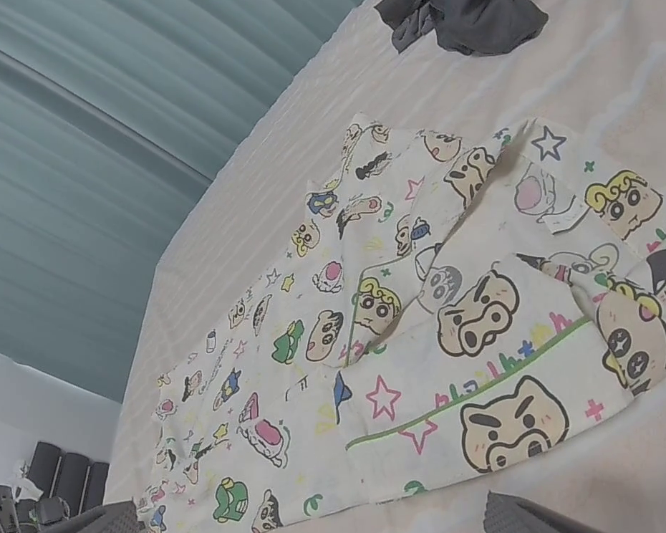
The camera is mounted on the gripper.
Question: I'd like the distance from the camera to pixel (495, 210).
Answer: 25.3 cm

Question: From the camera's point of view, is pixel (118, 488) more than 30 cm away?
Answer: yep

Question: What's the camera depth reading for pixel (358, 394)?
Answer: 22.5 cm

